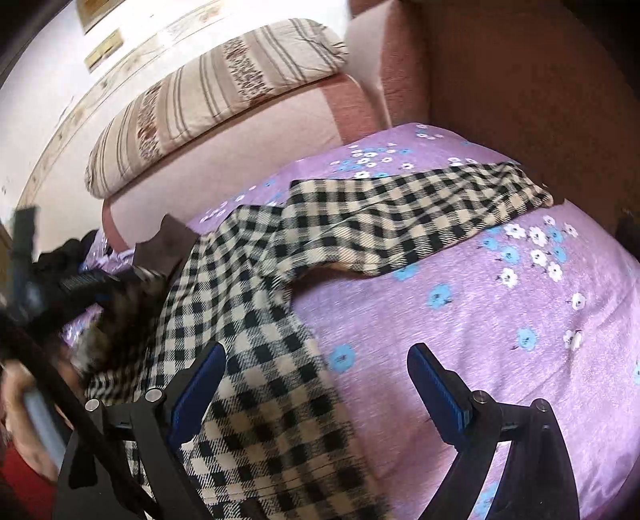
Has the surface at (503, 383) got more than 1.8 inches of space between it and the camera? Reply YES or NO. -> YES
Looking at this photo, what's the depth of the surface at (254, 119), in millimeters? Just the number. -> 408
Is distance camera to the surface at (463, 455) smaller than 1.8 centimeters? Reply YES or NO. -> NO
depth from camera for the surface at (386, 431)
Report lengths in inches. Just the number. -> 4.6
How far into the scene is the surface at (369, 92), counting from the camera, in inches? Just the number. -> 16.2
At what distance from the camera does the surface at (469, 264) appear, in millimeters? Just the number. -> 172
